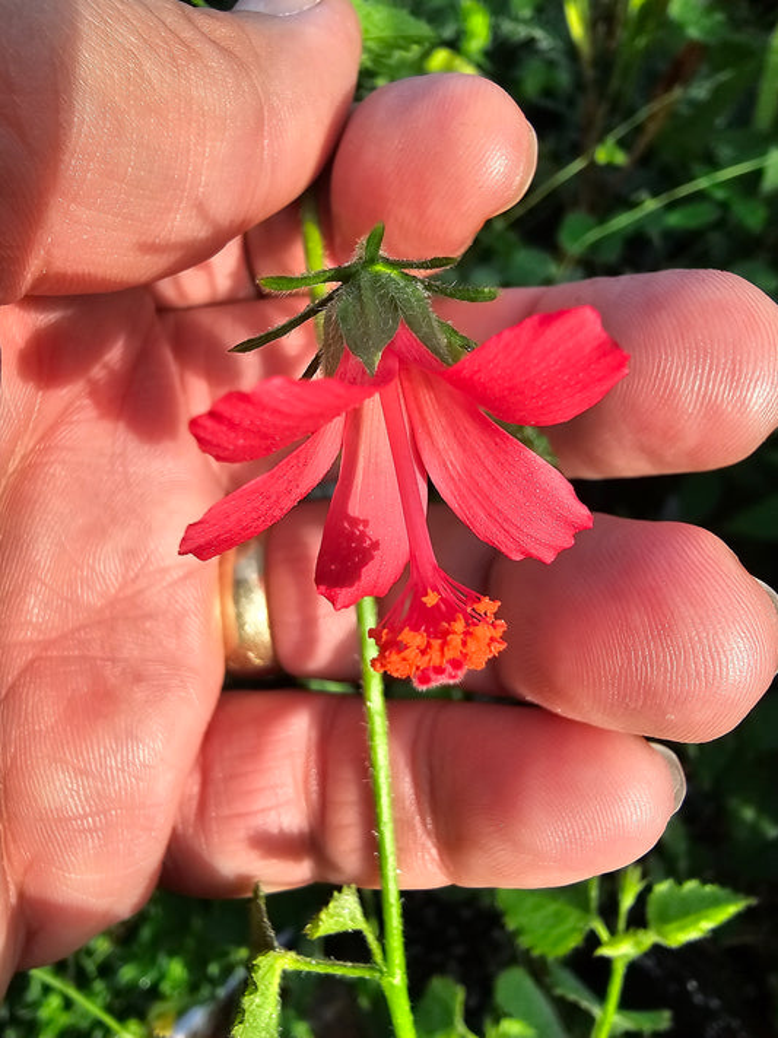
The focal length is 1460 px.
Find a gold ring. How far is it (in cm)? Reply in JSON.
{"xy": [247, 612], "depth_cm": 15.2}
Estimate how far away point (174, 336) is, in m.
0.149
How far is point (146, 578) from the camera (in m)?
0.144
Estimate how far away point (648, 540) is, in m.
0.134
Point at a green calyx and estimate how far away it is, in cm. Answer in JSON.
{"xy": [374, 305], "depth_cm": 11.7}
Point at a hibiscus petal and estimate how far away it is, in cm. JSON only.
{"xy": [364, 516], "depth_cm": 12.4}
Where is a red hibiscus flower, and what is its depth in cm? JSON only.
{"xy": [399, 469], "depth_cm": 12.1}
